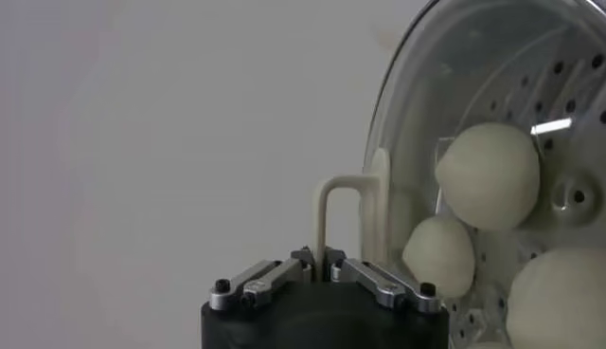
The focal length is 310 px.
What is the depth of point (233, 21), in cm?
58.0
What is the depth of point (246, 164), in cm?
55.9
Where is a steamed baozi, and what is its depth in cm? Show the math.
Position in the image: (489, 174)
Opposite edges: (487, 122), (487, 229)
Apparent size = 229 - 122 = 107 px
True size ~ 7.7 cm
Depth = focal length * true size / apparent size = 310 * 7.7 / 107 = 22.3 cm
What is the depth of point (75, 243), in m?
0.54
